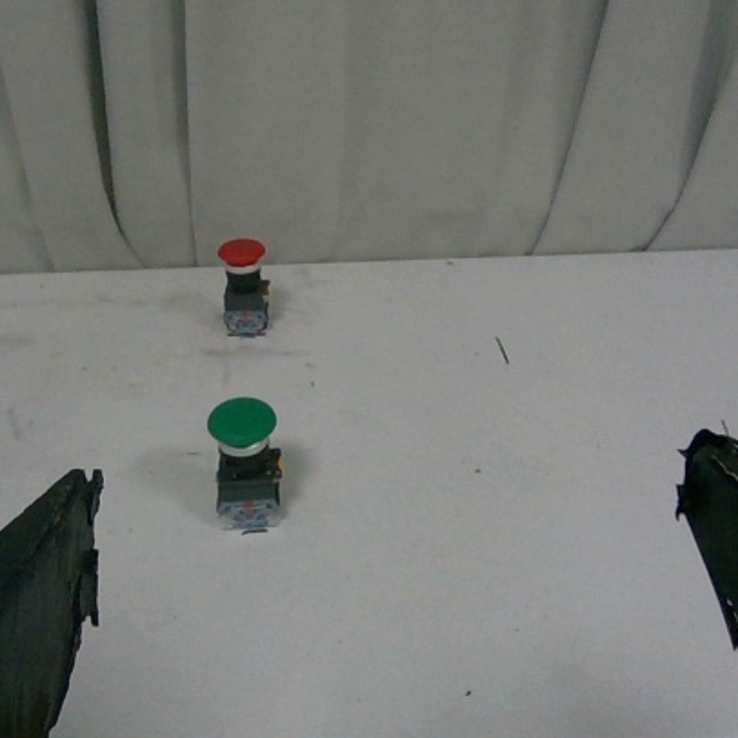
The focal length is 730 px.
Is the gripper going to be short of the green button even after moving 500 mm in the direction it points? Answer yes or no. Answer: No.
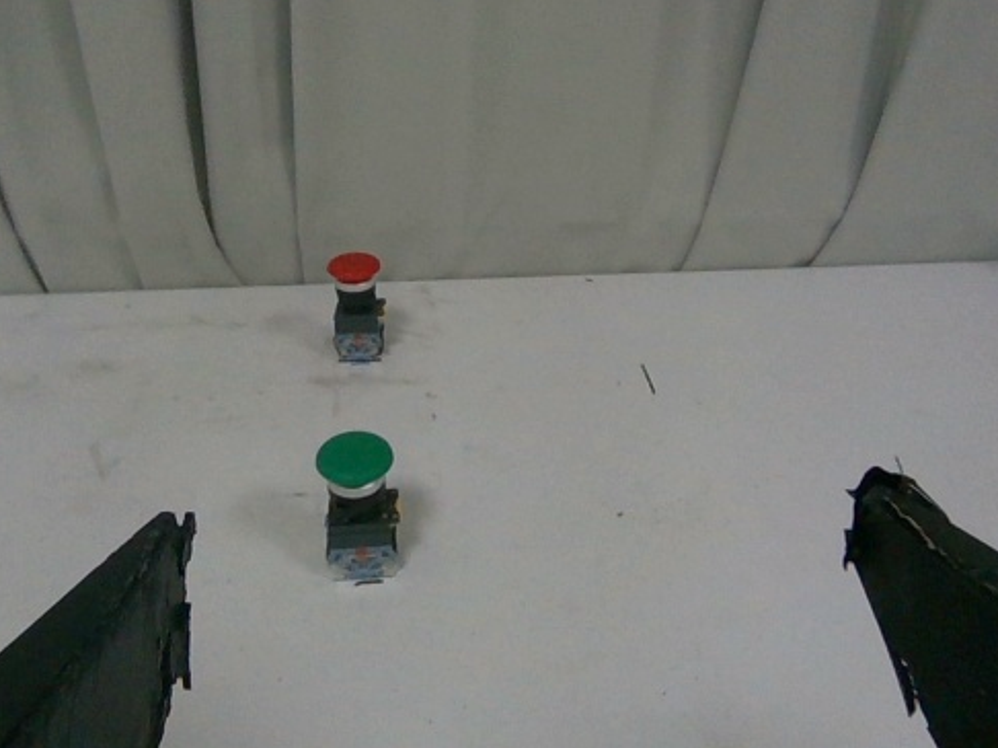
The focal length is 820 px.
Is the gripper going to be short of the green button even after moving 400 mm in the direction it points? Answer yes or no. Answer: No.
